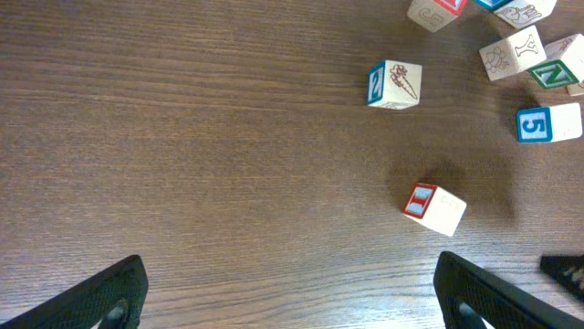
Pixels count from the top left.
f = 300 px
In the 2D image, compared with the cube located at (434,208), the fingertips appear lower.
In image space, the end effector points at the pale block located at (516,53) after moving up.
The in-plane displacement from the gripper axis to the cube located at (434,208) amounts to 11.1 cm to the right and 5.9 cm down.
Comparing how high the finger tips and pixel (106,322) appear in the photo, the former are higher.
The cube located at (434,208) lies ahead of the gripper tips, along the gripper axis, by 12.1 cm.
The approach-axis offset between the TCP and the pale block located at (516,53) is 18.6 cm.
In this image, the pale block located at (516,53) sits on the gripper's right.
